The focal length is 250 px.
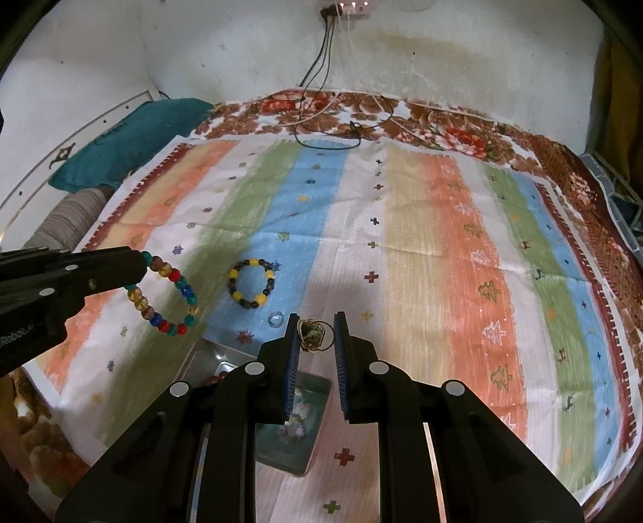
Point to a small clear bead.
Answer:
(275, 319)

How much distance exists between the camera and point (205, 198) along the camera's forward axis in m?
0.482

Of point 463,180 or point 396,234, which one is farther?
point 463,180

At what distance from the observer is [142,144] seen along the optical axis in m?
0.601

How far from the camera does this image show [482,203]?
0.455 m

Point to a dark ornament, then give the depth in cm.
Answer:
(312, 334), 11.9 cm

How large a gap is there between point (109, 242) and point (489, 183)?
93.7 cm

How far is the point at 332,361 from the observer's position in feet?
0.865

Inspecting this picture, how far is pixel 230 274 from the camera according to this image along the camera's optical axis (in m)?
0.350

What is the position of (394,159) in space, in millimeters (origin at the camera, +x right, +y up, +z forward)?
(181, 257, 557)

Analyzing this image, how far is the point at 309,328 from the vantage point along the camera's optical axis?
120 millimetres

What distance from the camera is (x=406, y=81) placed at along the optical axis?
2.266ft

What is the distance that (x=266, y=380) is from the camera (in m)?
0.073

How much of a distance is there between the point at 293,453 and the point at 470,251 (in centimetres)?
38.8

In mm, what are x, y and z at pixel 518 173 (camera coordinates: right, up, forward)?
(619, 281, 551)

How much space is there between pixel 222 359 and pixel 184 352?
0.221ft

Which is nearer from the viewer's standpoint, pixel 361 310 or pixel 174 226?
pixel 361 310

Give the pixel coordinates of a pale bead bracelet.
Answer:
[293,427]

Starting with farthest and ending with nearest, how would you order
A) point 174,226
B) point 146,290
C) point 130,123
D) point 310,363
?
1. point 130,123
2. point 174,226
3. point 146,290
4. point 310,363

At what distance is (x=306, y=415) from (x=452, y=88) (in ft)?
3.430
